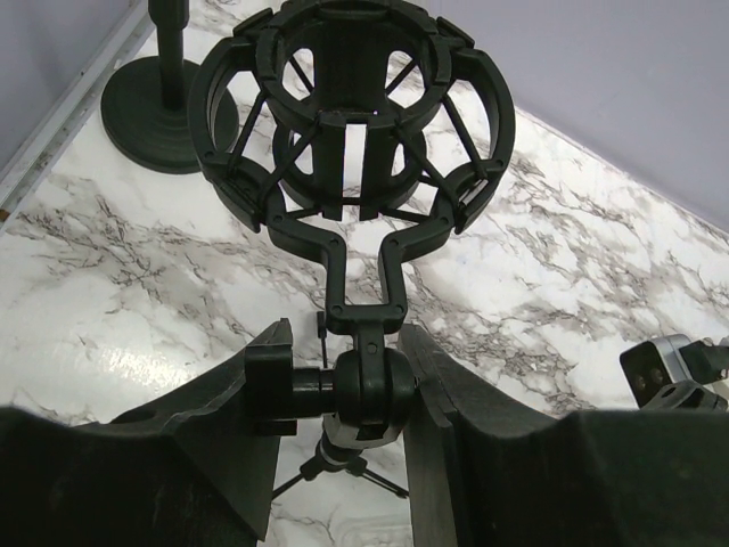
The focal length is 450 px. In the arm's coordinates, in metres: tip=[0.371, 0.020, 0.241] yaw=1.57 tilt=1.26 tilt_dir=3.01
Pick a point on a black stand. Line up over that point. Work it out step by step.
Black stand: pixel (145, 96)
Where the gripper would land: (348, 335)
Gap right in the picture ~ -0.111 m
Gap up in the picture ~ 0.236 m
Picture right, in the arm's axes = (cos(yaw), sin(yaw)) = (cos(1.57), sin(1.57)) = (0.001, 1.000)
Picture up, in the arm's axes = (-sin(yaw), cos(yaw)) = (-1.000, 0.001)
Move = gap right * picture right + gap up * picture up = -0.111 * (0.001, 1.000) + 0.236 * (-1.000, 0.001) = (-0.236, -0.111) m
Goal = tip + move = (0.371, 0.020) + (-0.236, -0.111) = (0.135, -0.091) m
Distance to move = sqrt((-0.236)**2 + (-0.111)**2) = 0.261 m
Already lined up (within 0.02 m)? 0.261 >= 0.02, so no
